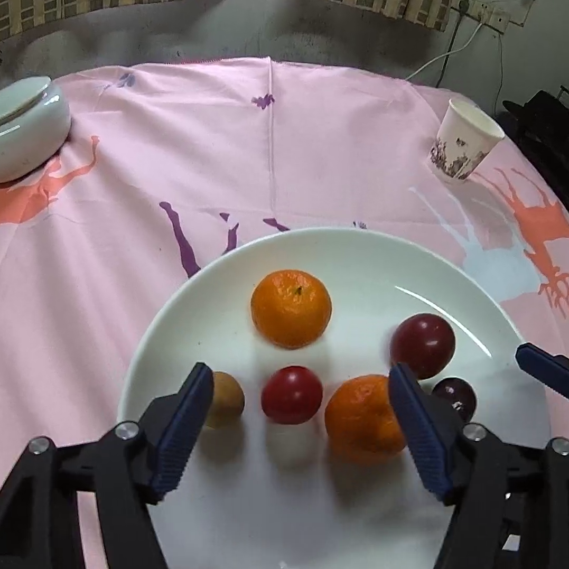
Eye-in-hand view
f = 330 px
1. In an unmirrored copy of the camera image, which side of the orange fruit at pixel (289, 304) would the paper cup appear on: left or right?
Right.
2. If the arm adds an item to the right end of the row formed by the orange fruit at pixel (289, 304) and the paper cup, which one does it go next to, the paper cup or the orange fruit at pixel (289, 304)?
The paper cup.
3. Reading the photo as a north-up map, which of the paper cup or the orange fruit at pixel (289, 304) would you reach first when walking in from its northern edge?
The paper cup.
